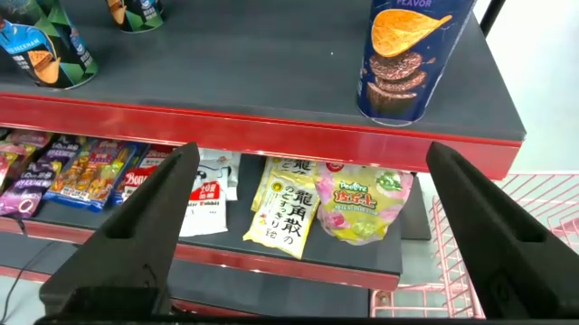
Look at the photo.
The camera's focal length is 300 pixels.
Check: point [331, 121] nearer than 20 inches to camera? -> yes
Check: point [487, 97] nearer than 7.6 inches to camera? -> no
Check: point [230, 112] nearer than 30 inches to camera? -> yes
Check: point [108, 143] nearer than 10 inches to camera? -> no
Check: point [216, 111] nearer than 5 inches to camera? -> no
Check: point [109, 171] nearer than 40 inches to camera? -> yes
